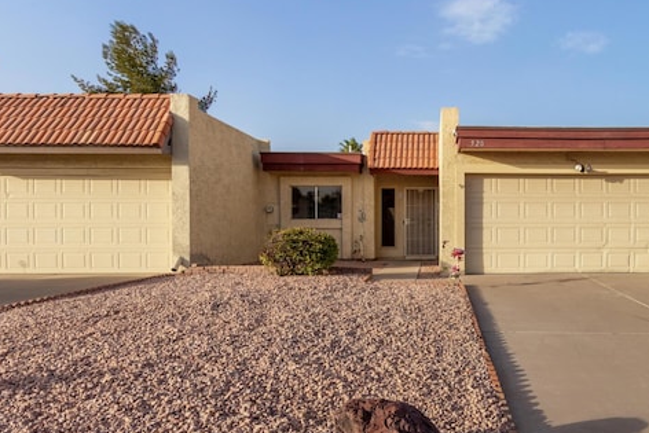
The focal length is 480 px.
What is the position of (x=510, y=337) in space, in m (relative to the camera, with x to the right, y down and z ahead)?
(2.39, 1.55, 5.98)

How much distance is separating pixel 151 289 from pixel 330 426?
20.7 ft

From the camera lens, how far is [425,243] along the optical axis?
1544cm

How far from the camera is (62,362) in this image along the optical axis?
186 inches

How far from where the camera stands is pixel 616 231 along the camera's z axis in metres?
11.2

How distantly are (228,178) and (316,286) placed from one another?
20.0 feet

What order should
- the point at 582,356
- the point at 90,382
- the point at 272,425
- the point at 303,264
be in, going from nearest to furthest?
the point at 272,425, the point at 90,382, the point at 582,356, the point at 303,264

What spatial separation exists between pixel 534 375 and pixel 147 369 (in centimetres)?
379

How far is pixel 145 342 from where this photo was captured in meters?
5.33

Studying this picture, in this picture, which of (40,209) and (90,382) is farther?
(40,209)

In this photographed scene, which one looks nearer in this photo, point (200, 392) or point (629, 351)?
point (200, 392)

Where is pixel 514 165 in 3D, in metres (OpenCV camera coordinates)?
(4.55, -1.21, 11.24)

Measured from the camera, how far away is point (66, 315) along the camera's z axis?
22.0 ft

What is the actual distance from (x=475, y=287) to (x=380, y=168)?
6065 millimetres

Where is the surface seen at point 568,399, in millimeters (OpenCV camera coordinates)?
(2166, 1623, 4100)

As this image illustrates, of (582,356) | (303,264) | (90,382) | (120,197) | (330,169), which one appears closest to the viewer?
(90,382)

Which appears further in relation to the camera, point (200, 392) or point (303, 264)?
point (303, 264)

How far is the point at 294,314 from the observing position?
21.7 feet

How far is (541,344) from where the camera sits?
5666 mm

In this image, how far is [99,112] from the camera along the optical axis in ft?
40.2

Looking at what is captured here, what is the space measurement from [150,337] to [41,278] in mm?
7534

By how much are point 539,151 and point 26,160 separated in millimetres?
12560

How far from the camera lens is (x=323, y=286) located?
28.3ft
